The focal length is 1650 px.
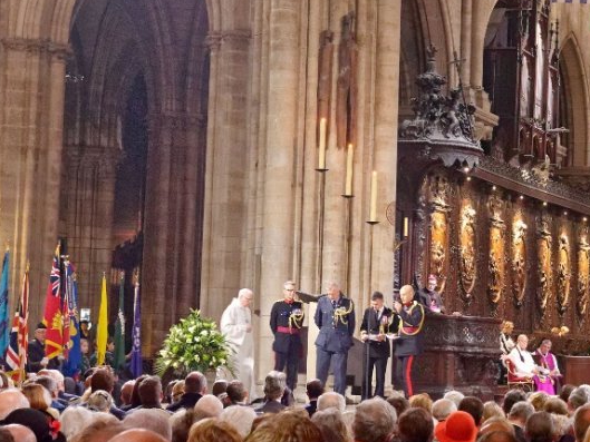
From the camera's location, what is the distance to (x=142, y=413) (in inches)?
285

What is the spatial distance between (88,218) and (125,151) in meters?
2.22

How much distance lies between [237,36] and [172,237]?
7513mm

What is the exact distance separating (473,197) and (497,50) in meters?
3.78

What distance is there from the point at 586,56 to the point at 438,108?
37.0 ft

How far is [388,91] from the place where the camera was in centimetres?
2329

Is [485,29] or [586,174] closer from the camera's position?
[485,29]

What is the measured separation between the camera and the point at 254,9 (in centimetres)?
2386

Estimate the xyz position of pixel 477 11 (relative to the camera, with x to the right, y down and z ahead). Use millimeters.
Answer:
(3099, -3558, 27866)

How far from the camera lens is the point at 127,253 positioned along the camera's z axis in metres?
34.0

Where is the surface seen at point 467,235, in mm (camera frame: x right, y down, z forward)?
(2901, 244, 27642)

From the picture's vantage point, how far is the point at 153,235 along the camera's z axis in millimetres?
31159

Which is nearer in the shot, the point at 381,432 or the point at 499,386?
the point at 381,432

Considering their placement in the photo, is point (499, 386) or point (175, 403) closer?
point (175, 403)

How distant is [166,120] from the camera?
30646mm

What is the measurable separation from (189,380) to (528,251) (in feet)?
64.8

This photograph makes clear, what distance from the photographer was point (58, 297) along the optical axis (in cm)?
2027

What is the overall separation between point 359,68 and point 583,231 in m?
13.3

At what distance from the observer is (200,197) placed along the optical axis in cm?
3124

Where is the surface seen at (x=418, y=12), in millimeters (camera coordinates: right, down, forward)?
(2021, -3409, 26903)

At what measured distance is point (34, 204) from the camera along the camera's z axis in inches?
1006

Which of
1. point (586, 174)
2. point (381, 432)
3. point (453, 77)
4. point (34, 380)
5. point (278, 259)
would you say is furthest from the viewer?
point (586, 174)

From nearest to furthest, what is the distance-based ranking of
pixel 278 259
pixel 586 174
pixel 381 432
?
pixel 381 432 < pixel 278 259 < pixel 586 174
